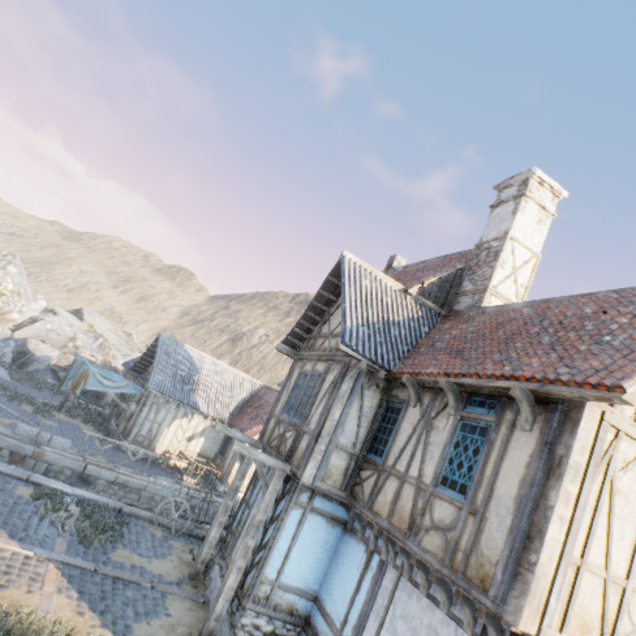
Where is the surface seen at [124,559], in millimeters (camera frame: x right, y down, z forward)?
(-5092, 6350, 10399)

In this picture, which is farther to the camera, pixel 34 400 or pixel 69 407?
pixel 69 407

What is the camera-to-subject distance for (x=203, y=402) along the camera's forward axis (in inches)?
922

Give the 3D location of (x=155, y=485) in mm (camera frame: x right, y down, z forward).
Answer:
(-7198, 7411, 17681)

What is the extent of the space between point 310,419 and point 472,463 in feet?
13.7

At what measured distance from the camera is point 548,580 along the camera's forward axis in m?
5.50

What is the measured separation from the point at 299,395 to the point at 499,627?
22.5ft

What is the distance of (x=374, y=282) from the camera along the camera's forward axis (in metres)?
12.2

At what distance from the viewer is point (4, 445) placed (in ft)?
47.6

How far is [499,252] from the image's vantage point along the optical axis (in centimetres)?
1250

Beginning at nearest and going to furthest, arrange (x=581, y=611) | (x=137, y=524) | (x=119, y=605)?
1. (x=581, y=611)
2. (x=119, y=605)
3. (x=137, y=524)

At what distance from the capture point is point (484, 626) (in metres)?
6.08

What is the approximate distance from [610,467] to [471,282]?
25.3 feet

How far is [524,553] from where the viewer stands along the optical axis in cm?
565

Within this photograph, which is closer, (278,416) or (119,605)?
(119,605)

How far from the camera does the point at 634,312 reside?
291 inches

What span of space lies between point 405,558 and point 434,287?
8084mm

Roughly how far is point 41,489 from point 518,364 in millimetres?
12986

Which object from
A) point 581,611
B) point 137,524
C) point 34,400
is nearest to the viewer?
point 581,611

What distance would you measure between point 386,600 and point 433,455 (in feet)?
9.39

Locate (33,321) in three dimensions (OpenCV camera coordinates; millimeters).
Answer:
(-22643, 299, 31154)

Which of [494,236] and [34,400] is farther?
[34,400]

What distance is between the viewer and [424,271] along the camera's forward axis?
14.9m
